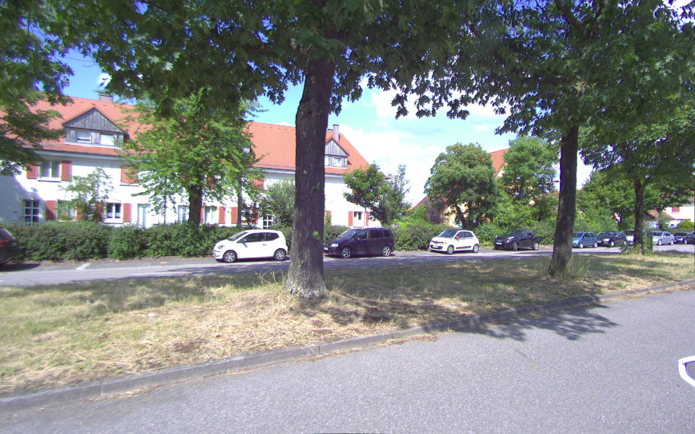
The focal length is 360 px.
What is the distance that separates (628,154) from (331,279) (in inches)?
630

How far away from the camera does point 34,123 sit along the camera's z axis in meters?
15.9

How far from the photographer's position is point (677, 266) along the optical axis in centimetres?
1172

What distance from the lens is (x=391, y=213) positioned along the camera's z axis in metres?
25.4

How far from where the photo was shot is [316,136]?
534 centimetres

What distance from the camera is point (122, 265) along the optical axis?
50.4ft

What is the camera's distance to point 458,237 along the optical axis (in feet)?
79.1

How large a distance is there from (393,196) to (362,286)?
1847cm

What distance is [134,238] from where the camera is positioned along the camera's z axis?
658 inches

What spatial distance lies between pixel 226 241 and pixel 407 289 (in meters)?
12.2

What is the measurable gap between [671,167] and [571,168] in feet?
48.1

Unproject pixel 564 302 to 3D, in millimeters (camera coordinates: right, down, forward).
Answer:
(3873, 1445, 6444)

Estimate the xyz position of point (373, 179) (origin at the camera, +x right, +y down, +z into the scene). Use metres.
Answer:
(1.55, -2.50, 23.38)

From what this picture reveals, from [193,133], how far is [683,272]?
19282mm

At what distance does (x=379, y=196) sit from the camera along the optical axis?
84.0 feet

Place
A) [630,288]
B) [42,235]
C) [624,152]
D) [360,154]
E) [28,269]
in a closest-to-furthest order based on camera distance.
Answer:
[630,288] < [28,269] < [42,235] < [624,152] < [360,154]

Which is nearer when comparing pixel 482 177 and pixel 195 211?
pixel 195 211

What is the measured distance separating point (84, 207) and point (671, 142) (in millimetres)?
26289

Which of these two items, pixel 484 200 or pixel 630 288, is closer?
pixel 630 288

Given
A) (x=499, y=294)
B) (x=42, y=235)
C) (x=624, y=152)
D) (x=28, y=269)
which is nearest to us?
(x=499, y=294)

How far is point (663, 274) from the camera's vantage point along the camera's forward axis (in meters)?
9.93

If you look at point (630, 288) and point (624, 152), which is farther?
point (624, 152)

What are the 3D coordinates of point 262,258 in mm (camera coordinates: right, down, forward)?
(-4505, 1942, 18409)
